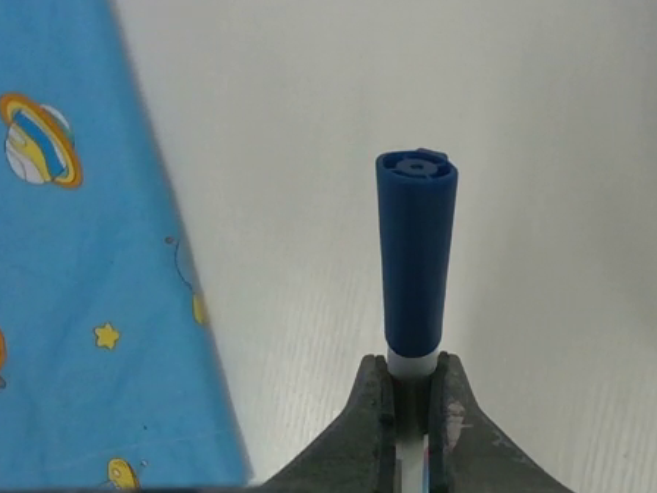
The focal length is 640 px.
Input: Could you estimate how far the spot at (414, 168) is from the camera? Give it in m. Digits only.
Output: 0.106
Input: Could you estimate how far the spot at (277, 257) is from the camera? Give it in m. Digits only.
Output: 0.317
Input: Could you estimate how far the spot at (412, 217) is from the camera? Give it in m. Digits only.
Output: 0.107
